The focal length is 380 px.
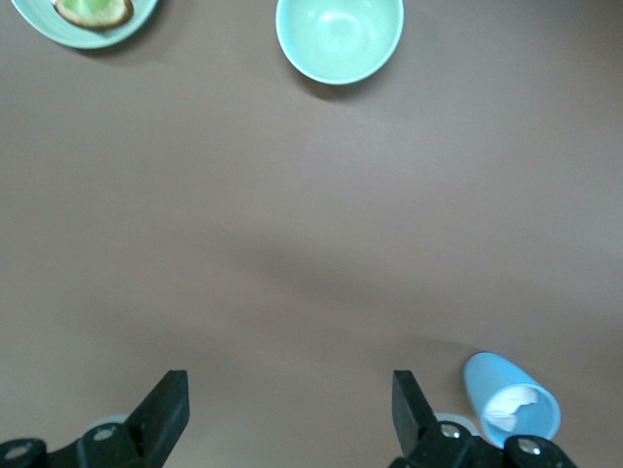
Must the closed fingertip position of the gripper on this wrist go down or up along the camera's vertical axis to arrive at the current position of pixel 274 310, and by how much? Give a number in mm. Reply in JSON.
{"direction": "down", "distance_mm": 34}

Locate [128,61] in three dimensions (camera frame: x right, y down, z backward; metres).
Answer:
(-0.232, -0.220, -0.468)

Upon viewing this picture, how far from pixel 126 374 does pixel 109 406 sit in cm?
5.8

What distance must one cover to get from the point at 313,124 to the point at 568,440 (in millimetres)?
536

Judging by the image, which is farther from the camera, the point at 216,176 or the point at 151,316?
the point at 151,316

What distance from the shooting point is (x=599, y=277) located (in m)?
0.467

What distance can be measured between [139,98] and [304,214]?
25.4 centimetres

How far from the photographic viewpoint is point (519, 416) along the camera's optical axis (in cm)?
44.8

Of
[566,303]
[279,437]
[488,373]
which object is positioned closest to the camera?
[488,373]

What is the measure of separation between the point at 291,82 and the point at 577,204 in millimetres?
379

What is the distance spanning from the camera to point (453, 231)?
471 millimetres

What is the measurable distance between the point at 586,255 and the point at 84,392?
70.6 cm

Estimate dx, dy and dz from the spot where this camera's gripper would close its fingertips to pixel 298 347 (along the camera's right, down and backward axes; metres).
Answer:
(-0.012, 0.085, -0.344)

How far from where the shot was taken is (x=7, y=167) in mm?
500

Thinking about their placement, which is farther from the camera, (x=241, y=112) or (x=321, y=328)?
(x=321, y=328)

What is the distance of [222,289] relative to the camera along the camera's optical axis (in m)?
0.504

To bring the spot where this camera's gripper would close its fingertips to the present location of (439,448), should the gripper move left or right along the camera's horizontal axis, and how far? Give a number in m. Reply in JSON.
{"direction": "right", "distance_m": 0.043}

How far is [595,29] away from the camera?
0.426 meters

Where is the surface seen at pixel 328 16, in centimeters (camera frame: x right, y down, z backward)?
(1.6, -25.5, -43.2)

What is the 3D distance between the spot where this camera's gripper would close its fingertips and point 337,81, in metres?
0.334

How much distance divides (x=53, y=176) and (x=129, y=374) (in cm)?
29.1

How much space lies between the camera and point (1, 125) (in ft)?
1.613

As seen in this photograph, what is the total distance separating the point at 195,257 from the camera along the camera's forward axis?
19.67 inches

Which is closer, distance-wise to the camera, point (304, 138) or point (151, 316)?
point (304, 138)

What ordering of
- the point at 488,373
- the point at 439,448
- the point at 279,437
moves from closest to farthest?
the point at 439,448 → the point at 488,373 → the point at 279,437

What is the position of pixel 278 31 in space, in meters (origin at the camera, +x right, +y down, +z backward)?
(-0.038, -0.220, -0.401)

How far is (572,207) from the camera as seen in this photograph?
45.6 centimetres
